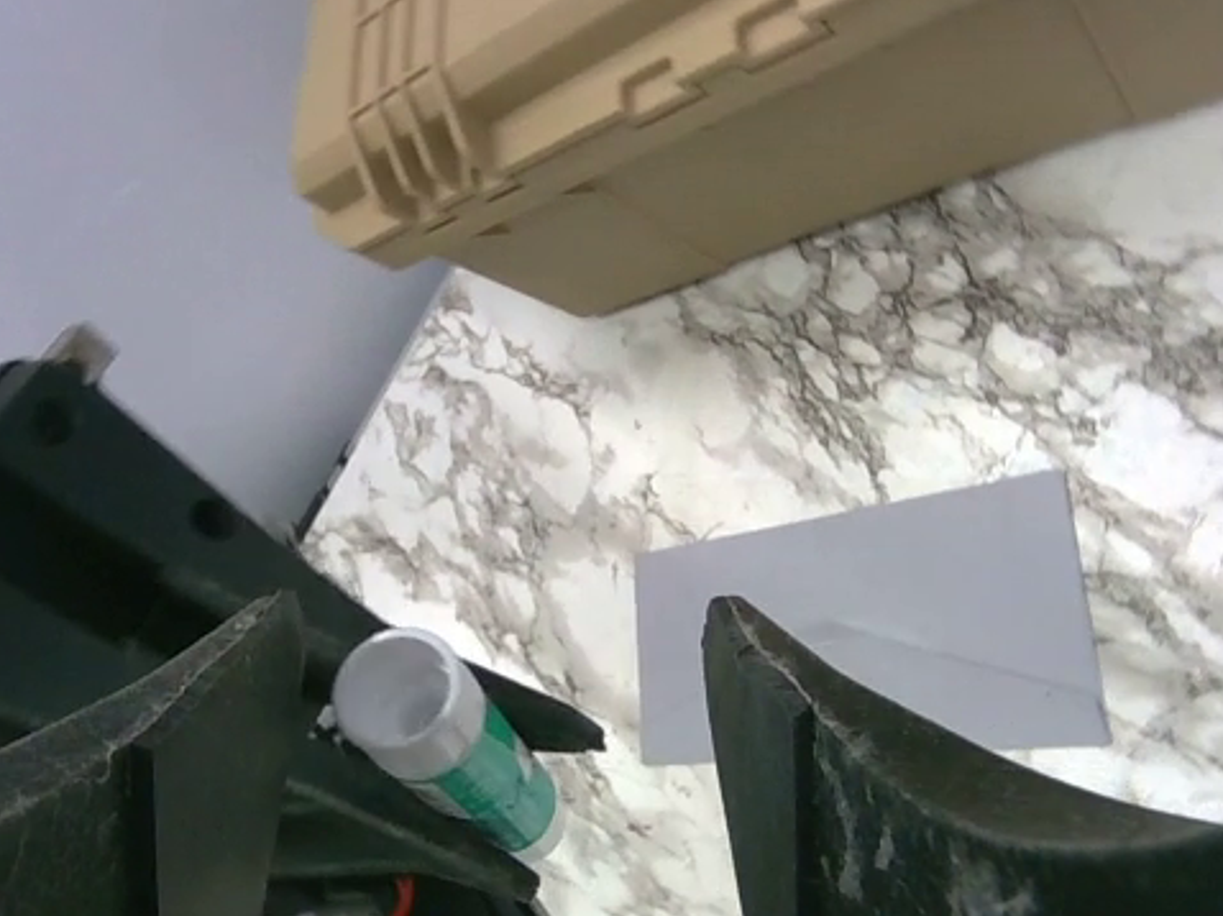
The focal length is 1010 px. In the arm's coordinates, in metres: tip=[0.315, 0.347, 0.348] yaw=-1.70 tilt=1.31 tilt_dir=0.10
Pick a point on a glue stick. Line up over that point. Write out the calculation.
Glue stick: at (410, 704)
Going straight down, the gripper lands at: (1095, 761)
Error right in the image ≈ -0.011 m
Error up in the image ≈ -0.013 m (measured in the arm's xy plane; from this camera angle, the point appears above the landing spot)
Image right, in the arm's axes = (cos(yaw), sin(yaw)) = (cos(-1.70), sin(-1.70)) = (-0.129, -0.992)
Image up, in the arm's axes = (-sin(yaw), cos(yaw)) = (0.992, -0.129)
Move = error right * image right + error up * image up = -0.011 * (-0.129, -0.992) + (-0.013) * (0.992, -0.129) = (-0.011, 0.013) m
New position = tip + move = (0.315, 0.347) + (-0.011, 0.013) = (0.304, 0.360) m
Length of the move = sqrt((-0.011)^2 + 0.013^2) = 0.017 m
Lined up to begin with (within 0.02 m)? 0.017 < 0.02, so yes
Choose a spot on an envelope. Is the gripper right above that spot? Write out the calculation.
Envelope: at (945, 597)
Going straight down, the gripper lands at: (1095, 761)
Error right in the image ≈ -0.046 m
Error up in the image ≈ 0.073 m
Image right, in the arm's axes = (cos(yaw), sin(yaw)) = (cos(-1.70), sin(-1.70)) = (-0.129, -0.992)
Image up, in the arm's axes = (-sin(yaw), cos(yaw)) = (0.992, -0.129)
Move = error right * image right + error up * image up = -0.046 * (-0.129, -0.992) + 0.073 * (0.992, -0.129) = (0.078, 0.036) m
New position = tip + move = (0.315, 0.347) + (0.078, 0.036) = (0.393, 0.383) m
Length of the move = sqrt(0.078^2 + 0.036^2) = 0.086 m
Lined up (within 0.02 m)? 0.086 >= 0.02, so no
